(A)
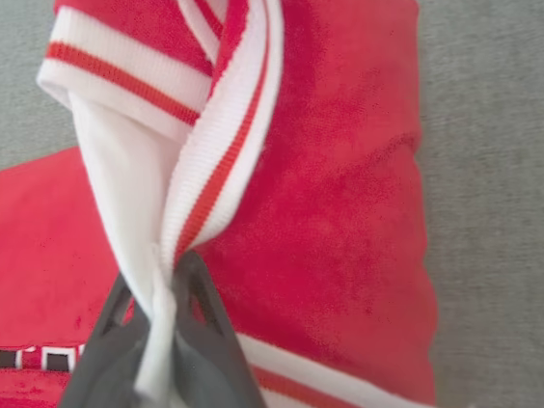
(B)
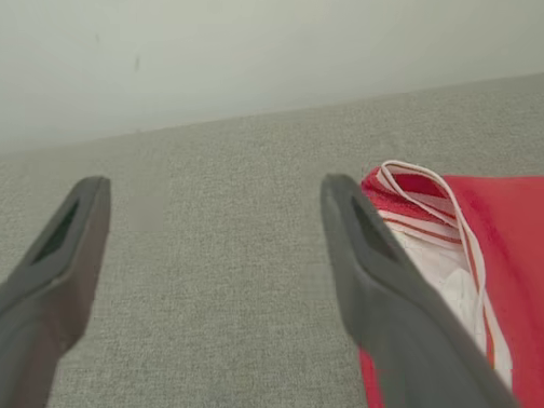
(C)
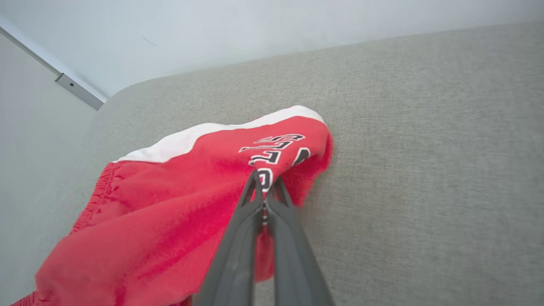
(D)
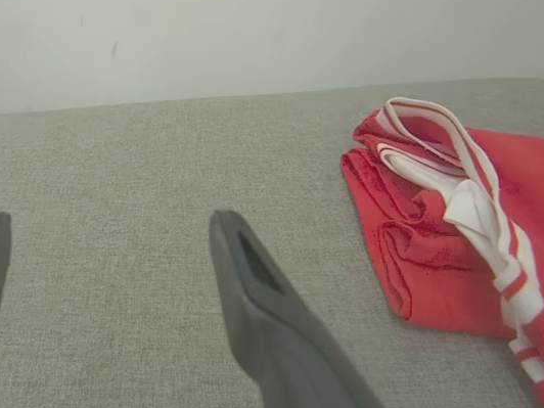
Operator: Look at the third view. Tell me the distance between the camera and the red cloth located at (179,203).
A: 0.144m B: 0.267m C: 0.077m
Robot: A
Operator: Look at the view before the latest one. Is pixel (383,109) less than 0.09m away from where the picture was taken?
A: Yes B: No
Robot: B
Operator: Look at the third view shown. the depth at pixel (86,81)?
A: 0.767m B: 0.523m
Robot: A
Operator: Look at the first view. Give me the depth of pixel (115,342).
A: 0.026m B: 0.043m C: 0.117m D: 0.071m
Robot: D
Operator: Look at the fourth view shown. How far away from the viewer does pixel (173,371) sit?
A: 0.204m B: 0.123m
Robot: A
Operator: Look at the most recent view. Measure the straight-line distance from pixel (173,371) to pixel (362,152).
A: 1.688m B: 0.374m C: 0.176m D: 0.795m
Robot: C
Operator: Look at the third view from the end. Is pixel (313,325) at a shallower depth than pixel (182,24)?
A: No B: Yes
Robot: B
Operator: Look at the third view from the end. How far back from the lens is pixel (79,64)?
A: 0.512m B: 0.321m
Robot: A
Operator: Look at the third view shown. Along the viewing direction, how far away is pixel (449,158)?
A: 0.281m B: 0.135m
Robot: B
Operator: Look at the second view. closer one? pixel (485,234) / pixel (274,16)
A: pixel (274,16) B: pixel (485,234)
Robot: B
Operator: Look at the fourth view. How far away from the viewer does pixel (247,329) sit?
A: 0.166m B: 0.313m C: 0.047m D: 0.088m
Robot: D
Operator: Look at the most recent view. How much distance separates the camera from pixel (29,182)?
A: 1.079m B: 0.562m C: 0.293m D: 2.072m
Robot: C
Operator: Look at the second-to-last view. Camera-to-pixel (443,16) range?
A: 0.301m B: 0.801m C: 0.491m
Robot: A
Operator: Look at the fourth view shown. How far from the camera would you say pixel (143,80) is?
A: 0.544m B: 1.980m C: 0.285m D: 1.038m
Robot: A
